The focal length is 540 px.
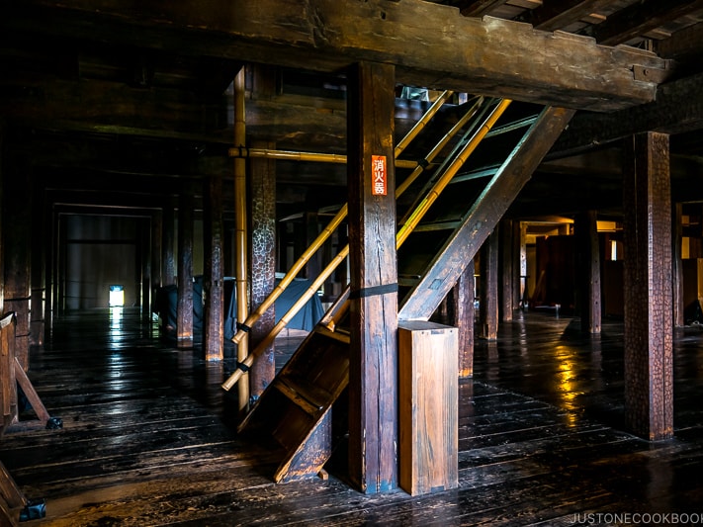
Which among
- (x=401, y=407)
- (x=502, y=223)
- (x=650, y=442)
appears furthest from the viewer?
(x=502, y=223)

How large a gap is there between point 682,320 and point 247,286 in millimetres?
9449

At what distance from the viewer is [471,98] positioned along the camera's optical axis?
237 inches

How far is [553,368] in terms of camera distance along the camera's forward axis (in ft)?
22.2

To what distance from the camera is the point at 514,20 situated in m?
3.27

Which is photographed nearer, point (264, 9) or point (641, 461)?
point (264, 9)

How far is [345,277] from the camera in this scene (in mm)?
11702

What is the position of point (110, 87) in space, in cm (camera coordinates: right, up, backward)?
(-203, 148, -454)

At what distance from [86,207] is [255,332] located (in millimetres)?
9818

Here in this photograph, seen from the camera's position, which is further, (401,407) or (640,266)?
(640,266)

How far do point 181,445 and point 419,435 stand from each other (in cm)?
182

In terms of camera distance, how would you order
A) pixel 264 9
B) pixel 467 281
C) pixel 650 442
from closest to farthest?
pixel 264 9
pixel 650 442
pixel 467 281

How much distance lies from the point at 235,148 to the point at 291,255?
15.1 metres

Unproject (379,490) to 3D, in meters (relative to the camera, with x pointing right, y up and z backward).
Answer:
(0.16, -1.29, -3.08)

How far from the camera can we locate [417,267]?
409cm

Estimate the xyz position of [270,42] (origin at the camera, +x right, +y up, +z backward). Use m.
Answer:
(-0.40, 1.09, -2.66)

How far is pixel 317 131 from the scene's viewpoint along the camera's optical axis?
5092 millimetres

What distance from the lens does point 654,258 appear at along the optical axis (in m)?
3.99

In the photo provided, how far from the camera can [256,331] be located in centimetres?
500

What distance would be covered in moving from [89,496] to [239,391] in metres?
1.54

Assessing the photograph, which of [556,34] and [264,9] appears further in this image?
[556,34]

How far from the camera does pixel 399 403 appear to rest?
10.4 ft

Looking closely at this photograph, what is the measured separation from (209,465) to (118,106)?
305 centimetres
